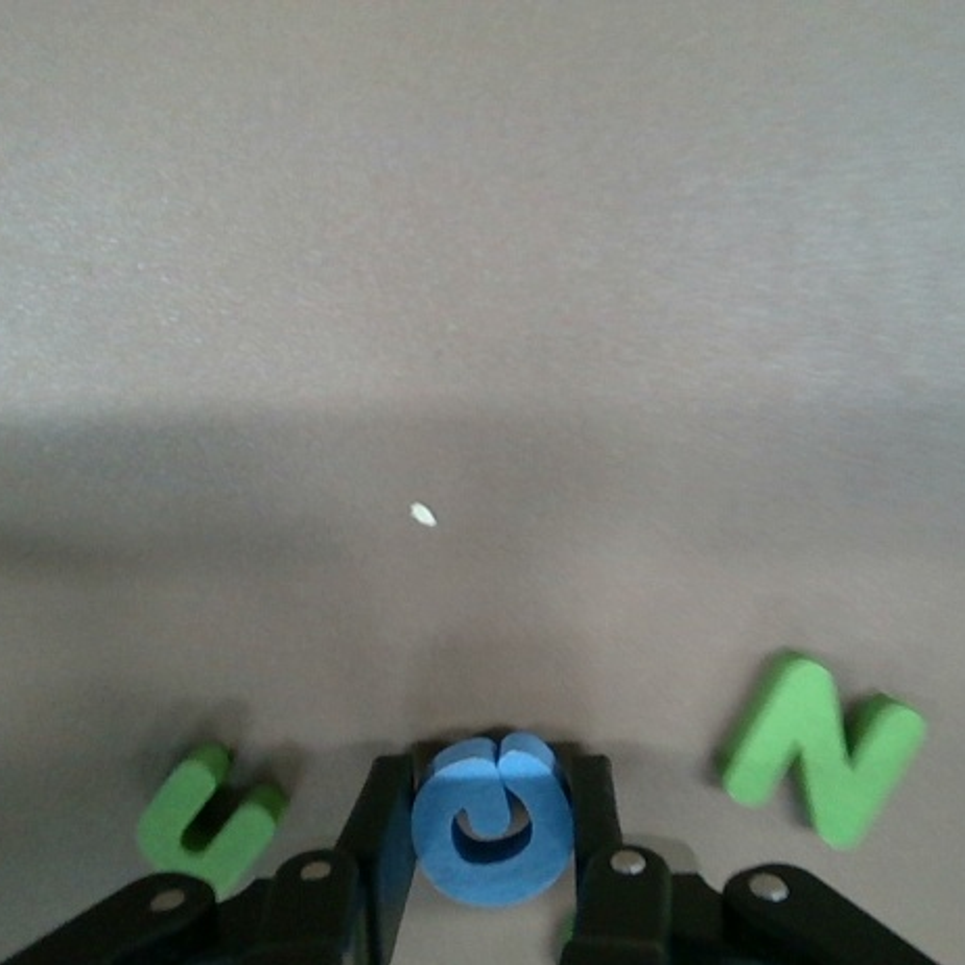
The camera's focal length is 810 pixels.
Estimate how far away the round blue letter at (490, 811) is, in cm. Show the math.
Physical size ~ 3.1 cm
Opposite edges: (481, 736), (502, 908)
Apparent size = sqrt((502 - 481)**2 + (908 - 736)**2) = 173 px
Depth = focal length * physical size / apparent size = 810 * 3.1 / 173 = 14.5 cm
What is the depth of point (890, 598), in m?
0.157
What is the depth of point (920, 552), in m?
0.156
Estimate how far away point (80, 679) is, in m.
0.161
